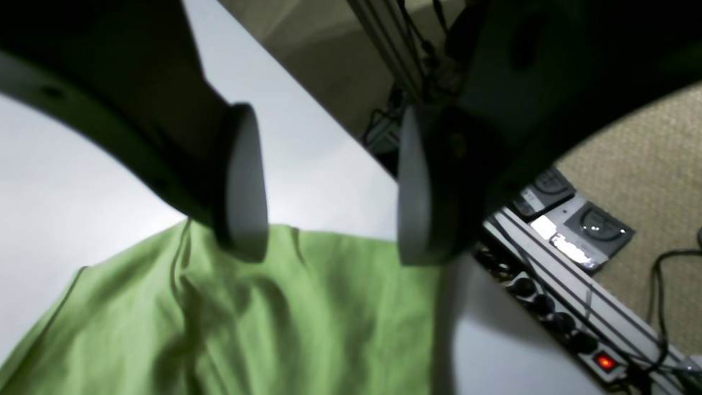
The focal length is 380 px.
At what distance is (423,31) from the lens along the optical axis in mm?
1078

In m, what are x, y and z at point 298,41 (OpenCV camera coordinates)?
(-0.181, -0.532, 1.304)

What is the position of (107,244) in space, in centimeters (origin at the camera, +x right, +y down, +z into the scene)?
(-14.2, 2.8, 21.8)

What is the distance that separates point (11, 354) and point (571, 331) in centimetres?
76.3

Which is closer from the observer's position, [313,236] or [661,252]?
[313,236]

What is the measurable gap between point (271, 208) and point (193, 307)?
0.052 metres

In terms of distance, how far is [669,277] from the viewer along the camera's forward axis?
2.276 ft

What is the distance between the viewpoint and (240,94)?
0.685ft

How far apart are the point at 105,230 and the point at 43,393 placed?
0.292 ft

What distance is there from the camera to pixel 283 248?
15.1 centimetres

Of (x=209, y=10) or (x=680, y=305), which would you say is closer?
(x=209, y=10)

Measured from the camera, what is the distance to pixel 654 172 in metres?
0.755

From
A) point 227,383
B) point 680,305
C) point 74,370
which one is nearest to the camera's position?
point 227,383

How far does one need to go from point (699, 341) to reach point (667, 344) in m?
0.082

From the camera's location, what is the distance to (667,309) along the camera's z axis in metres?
0.680

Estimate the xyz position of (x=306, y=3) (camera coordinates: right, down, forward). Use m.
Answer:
(-0.156, -0.680, 1.349)

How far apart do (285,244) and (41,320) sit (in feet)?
0.506

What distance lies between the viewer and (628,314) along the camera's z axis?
0.660 m

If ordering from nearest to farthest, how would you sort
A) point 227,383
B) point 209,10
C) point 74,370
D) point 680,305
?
point 227,383 < point 74,370 < point 209,10 < point 680,305

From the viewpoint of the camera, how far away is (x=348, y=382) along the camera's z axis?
125mm

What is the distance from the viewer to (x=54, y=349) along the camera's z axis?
0.639ft

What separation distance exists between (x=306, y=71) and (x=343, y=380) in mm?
1217

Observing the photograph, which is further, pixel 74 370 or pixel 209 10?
pixel 209 10
